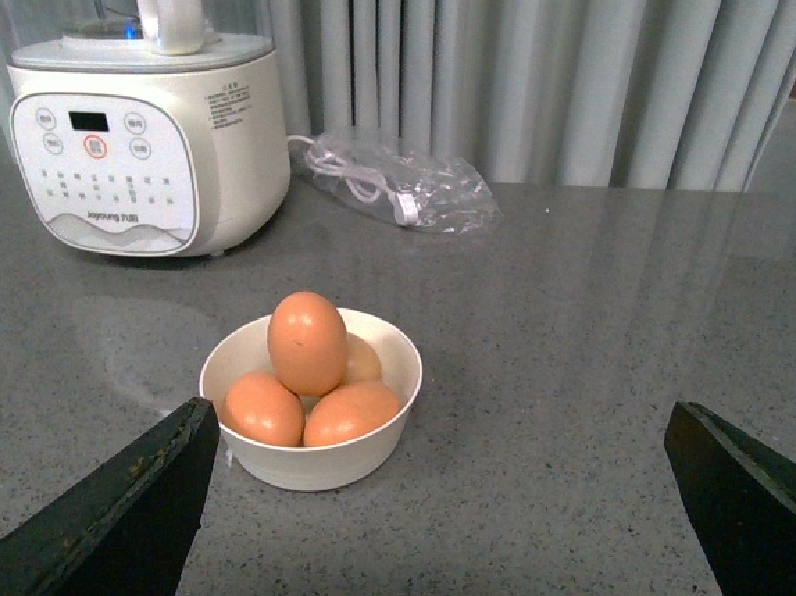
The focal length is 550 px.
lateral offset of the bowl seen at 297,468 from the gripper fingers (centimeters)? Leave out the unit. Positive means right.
-5.2
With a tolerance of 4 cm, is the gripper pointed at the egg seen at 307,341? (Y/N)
N.
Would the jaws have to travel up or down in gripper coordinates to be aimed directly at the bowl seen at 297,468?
down
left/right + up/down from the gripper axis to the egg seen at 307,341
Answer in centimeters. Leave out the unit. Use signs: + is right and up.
[-4.9, -9.2]
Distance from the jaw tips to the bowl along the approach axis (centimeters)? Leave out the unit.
11.4
